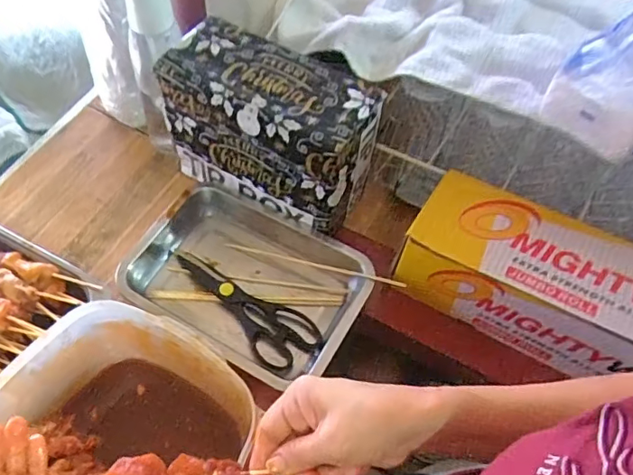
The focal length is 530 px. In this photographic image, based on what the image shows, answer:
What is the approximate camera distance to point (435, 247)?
553 millimetres

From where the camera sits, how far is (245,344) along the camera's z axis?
1.907 ft

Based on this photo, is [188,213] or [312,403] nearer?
[312,403]

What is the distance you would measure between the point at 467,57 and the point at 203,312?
0.400 m

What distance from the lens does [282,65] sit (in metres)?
0.583

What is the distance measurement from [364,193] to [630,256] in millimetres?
292

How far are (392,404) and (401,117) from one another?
14.13 inches

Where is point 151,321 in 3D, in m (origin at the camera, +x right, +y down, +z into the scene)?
(-0.149, 0.075, 0.457)

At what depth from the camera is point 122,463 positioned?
0.352m

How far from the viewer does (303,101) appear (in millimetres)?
562

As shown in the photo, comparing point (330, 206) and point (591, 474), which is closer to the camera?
point (591, 474)

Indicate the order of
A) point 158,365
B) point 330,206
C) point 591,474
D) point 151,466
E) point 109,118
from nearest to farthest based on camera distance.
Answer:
point 591,474
point 151,466
point 158,365
point 330,206
point 109,118

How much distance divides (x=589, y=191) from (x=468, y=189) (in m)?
0.113

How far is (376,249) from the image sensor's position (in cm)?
67.8

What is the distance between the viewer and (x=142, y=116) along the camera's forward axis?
725 millimetres

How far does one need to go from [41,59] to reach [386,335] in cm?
102.9

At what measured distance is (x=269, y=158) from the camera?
58.5 centimetres

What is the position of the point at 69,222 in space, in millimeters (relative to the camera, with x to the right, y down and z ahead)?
(-320, -19, 656)

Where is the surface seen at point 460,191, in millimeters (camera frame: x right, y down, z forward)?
(149, -46, 597)

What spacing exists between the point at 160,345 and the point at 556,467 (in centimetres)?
34.2

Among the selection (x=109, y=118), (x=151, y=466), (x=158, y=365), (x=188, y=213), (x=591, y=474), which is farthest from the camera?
(x=109, y=118)

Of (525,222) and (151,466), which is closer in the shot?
(151,466)

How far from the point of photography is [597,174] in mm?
565
